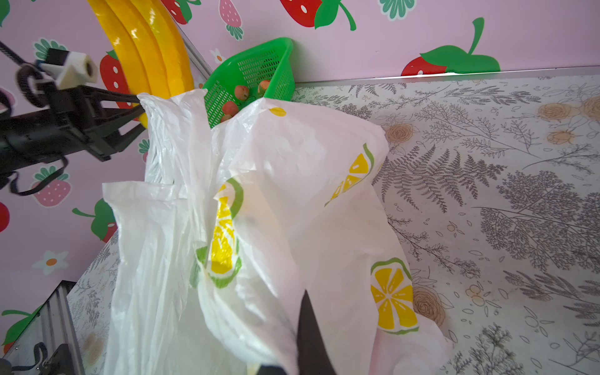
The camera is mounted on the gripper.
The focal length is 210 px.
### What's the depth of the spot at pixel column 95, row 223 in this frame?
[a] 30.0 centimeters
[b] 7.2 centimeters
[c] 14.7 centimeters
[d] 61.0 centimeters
d

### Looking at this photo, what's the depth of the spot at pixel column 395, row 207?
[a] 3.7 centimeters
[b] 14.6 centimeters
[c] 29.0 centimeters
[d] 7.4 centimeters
c

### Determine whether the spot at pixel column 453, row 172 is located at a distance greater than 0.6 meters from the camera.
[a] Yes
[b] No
b

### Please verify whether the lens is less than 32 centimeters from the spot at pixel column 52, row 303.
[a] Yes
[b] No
b

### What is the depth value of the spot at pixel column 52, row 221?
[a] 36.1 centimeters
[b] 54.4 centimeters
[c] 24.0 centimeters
b

